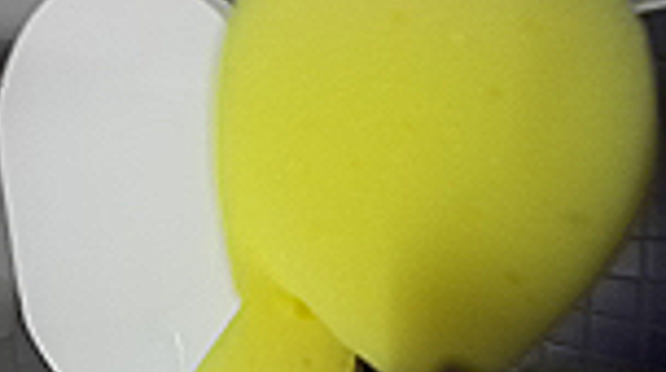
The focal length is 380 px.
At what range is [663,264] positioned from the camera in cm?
43.2

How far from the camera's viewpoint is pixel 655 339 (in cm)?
44.3

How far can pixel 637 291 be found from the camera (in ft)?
1.479

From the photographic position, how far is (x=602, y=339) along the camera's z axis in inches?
18.89

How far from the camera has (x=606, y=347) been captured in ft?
1.569

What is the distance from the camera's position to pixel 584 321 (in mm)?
484

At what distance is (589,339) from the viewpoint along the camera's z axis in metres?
0.486
